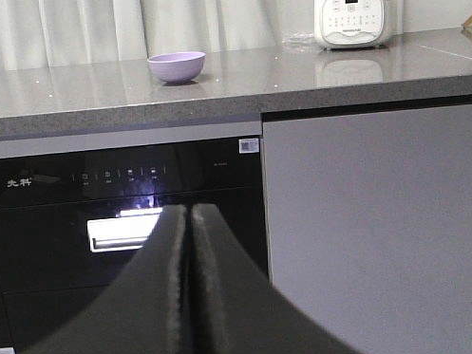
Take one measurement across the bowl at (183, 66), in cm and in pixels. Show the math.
Physical size ~ 11.5 cm
Edge pixels: (151, 69), (203, 65)
Size in pixels = sqrt((203 - 151)**2 + (69 - 65)**2) = 52 px
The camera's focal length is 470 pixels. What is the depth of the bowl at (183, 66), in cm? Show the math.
Depth = focal length * physical size / size in pixels = 470 * 11.5 / 52 = 103.9 cm
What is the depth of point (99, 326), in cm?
6.7
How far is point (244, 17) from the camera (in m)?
1.48
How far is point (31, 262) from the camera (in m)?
1.02
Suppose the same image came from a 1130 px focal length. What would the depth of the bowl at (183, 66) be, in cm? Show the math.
Depth = focal length * physical size / size in pixels = 1130 * 11.5 / 52 = 249.9 cm
